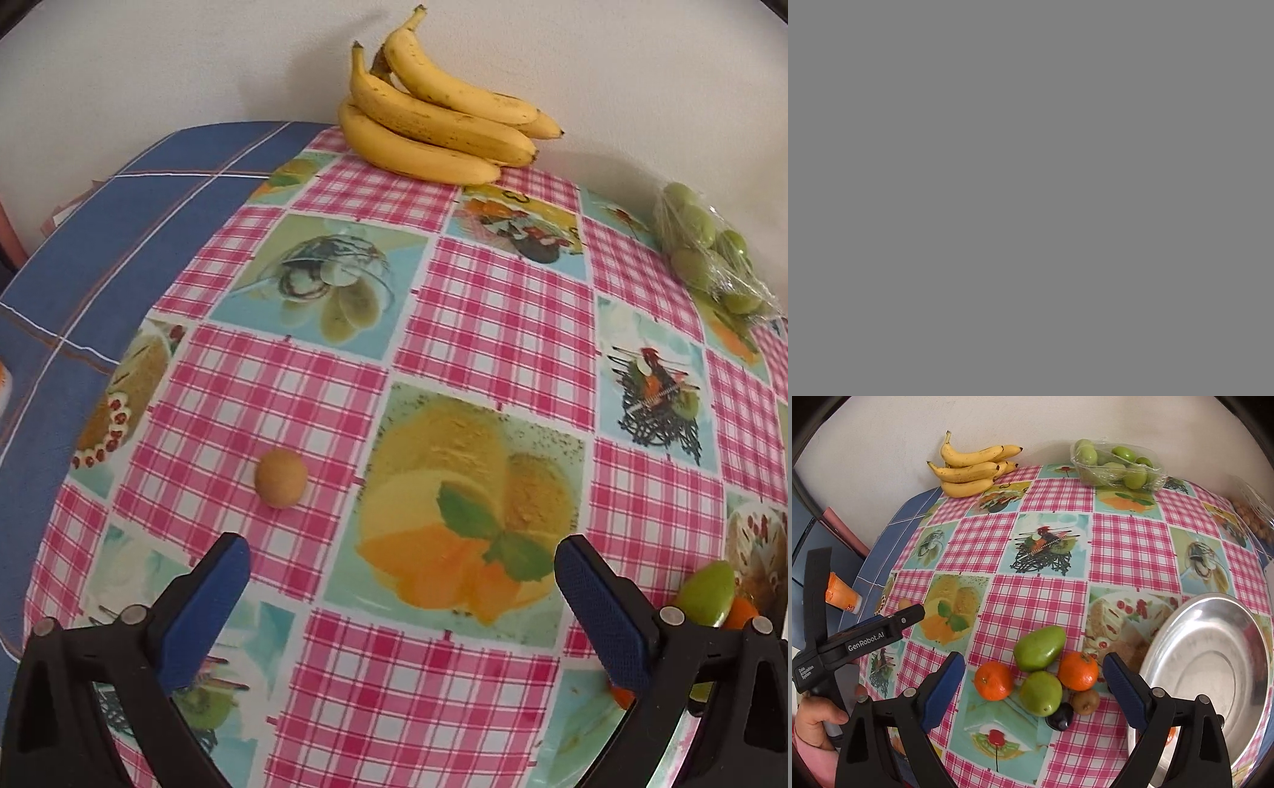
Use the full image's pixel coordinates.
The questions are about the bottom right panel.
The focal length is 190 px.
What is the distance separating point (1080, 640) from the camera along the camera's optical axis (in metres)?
0.190

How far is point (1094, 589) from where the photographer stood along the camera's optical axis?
207 mm

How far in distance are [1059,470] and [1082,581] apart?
301 mm

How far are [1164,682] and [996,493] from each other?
442 mm

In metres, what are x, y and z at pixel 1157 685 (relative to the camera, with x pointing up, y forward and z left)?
(-0.084, 0.146, -0.129)

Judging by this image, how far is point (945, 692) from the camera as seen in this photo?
0.266 feet

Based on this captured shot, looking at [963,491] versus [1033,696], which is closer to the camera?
[1033,696]

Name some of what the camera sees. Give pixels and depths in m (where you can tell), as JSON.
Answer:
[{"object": "green mango", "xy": [1040, 647], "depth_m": 0.164}, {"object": "kiwi", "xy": [1084, 702], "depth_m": 0.143}, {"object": "green pear", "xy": [1041, 693], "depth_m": 0.133}, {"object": "empty steel bowl", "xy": [1206, 668]}, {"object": "dark plum", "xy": [1060, 720], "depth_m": 0.140}]

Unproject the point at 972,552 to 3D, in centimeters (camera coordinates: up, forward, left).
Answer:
(8.2, 28.2, 9.6)

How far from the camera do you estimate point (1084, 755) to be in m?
0.136

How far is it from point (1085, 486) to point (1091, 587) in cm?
22.7

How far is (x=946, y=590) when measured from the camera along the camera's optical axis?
0.263 m

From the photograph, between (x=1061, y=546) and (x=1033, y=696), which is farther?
(x=1061, y=546)

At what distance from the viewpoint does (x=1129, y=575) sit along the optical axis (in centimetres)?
20.3

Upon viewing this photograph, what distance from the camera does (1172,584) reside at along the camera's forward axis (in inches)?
7.21

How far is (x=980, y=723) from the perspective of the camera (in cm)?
17.4

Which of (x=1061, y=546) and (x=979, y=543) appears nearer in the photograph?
(x=1061, y=546)

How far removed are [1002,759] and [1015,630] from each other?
0.155 meters
